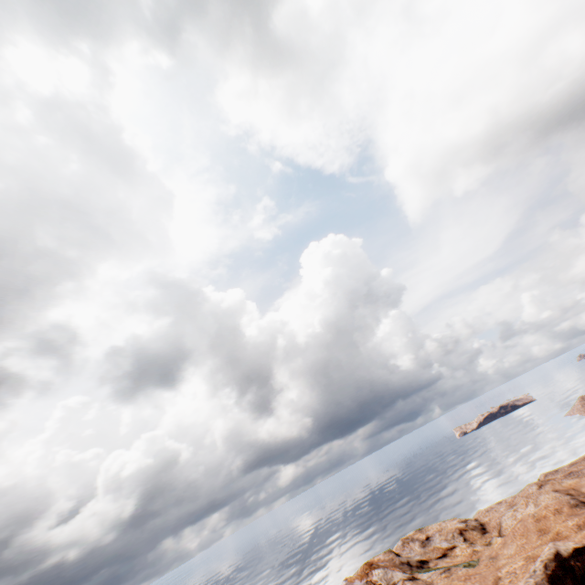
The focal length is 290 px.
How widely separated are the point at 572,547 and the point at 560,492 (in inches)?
1046

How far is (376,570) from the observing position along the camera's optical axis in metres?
22.0

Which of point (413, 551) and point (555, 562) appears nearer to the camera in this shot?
point (555, 562)

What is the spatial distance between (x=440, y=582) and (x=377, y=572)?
4210mm

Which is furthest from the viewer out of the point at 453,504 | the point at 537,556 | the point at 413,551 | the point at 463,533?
the point at 453,504

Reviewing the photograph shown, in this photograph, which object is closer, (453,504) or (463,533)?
(463,533)

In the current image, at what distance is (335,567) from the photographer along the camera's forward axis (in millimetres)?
79188

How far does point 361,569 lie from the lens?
86.8 ft

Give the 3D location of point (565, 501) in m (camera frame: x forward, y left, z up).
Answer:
(29.30, -27.33, -20.92)

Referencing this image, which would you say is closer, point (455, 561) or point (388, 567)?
point (388, 567)

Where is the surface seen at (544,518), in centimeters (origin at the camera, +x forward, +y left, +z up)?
(2744, -2362, -2122)

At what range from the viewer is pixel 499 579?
1797 cm

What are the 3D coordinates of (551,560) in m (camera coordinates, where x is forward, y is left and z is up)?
(13.82, -12.24, -12.68)

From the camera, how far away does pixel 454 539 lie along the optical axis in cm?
3297

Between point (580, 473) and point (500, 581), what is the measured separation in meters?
32.0

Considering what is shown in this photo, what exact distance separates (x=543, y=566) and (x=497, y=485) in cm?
8467

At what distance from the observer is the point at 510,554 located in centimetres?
2572

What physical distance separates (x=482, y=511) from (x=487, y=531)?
9858mm

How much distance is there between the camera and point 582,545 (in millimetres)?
14703

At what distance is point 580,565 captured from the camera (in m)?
13.4

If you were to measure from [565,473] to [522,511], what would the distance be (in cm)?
1277

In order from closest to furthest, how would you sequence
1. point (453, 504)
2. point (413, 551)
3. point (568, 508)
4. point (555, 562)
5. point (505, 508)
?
point (555, 562), point (568, 508), point (413, 551), point (505, 508), point (453, 504)

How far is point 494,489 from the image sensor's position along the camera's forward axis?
75.4 metres
